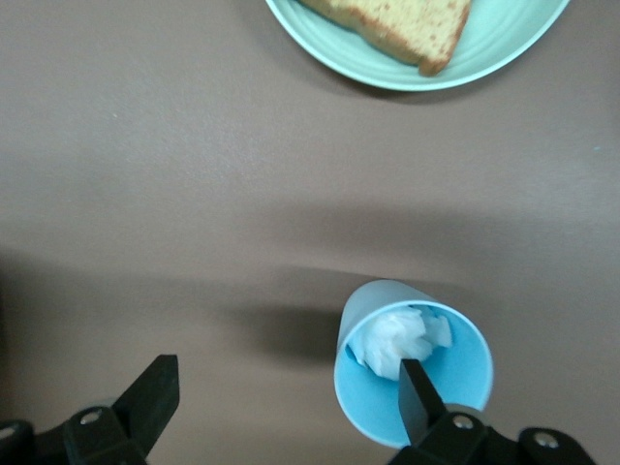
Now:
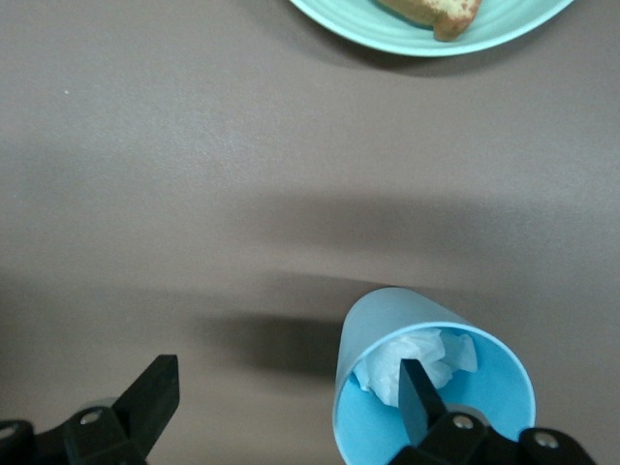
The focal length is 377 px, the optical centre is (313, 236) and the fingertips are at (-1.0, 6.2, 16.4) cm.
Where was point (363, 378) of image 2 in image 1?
[359, 353]
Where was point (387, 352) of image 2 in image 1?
[377, 329]
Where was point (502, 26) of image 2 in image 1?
[474, 65]
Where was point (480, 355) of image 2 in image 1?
[454, 332]
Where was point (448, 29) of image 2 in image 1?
[428, 69]
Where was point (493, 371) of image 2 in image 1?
[464, 346]
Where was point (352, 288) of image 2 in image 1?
[351, 280]
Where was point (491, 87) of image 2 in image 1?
[467, 114]
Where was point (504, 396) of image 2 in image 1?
[472, 367]
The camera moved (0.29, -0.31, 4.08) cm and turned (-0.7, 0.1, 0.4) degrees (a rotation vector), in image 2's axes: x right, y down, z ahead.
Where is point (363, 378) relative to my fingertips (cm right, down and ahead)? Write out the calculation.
In image 1: (359, 353)
Lens distortion: small
Without the rotation = (359, 353) rotated by (0.7, -0.1, -0.4) degrees = (359, 348)
Disparity in y = 348 - 378 = -30 px
Pixels from centre = 348 - 236 = 112 px
Depth = (focal length * move down - pixels from centre * move ahead) / disparity = (377 * (-0.31) - 112 * 4.08) / (-30) = (-116.87 - 456.96) / (-30) = -573.83 / (-30) = 19.1 cm
Right of the camera = (x - centre x) * depth / focal length = (363 - 313) * 19.1 / 377 = 2.5 cm
Down from the camera = (y - centre y) * depth / focal length = (378 - 236) * 19.1 / 377 = 7.2 cm
Offset = (right, down, depth) - fingertips = (2.5, 7.2, 19.1) - (-1.0, 6.2, 16.4) = (3.5, 1.0, 2.7) cm
Would closing now pinch that exact spot? no
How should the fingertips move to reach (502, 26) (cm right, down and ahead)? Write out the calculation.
In image 1: (474, 65)
Lens distortion: small
Without the rotation = (474, 65) rotated by (0.7, -0.1, -0.4) degrees = (473, 58)
Disparity in y = 58 - 26 = 32 px
Pixels from centre = 58 - 236 = -178 px
Depth = (focal length * move down - pixels from centre * move ahead) / disparity = (377 * (-0.31) - (-178) * 4.08) / 32 = (-116.87 - (-726.24)) / 32 = 609.37 / 32 = 19.0 cm
Right of the camera ~ 9.7 cm
Down from the camera ~ -10.7 cm
Offset = (right, down, depth) - fingertips = (9.7, -10.7, 19.0) - (-1.0, 6.2, 16.4) = (10.7, -16.9, 2.6) cm
Would closing now pinch that exact spot? no
